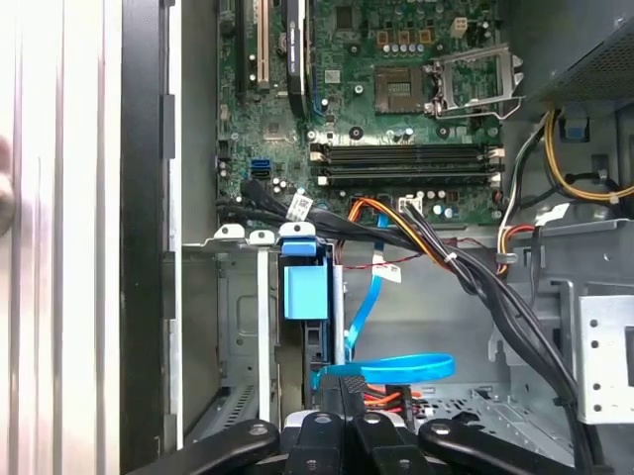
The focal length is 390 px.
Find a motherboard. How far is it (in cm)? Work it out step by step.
Location: (335, 113)
Opposite edges: (218, 113), (496, 113)
Apparent size = 496 − 218 = 278 px
Physical size ≈ 23.3 cm
Distance = focal length × physical size / apparent size = 390 × 23.3 / 278 = 32.7 cm
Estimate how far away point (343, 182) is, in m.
0.324
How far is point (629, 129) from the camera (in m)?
0.333
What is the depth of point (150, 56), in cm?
18.4
